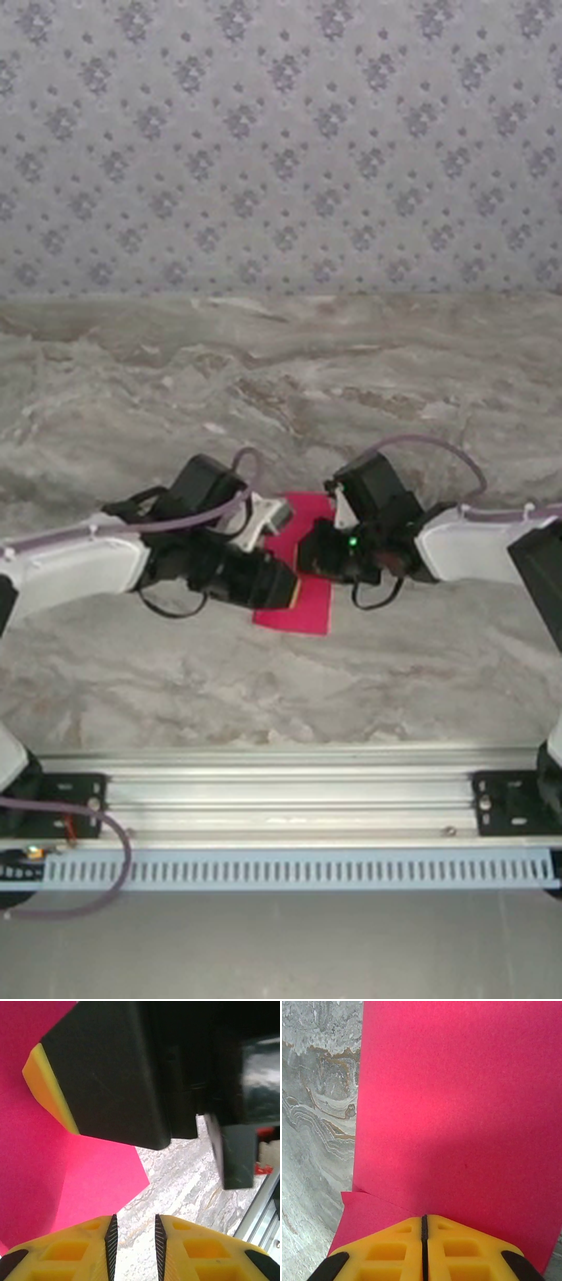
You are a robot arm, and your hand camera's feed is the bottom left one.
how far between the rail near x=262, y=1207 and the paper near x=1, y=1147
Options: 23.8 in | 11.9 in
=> 11.9 in
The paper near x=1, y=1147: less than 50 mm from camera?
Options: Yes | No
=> No
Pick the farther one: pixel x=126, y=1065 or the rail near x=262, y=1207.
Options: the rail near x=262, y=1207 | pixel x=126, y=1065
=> the rail near x=262, y=1207
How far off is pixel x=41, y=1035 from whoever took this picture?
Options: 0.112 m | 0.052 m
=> 0.112 m
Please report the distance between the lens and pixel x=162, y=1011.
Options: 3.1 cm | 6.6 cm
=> 6.6 cm
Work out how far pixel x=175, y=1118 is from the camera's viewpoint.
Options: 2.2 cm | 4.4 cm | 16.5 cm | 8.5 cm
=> 8.5 cm
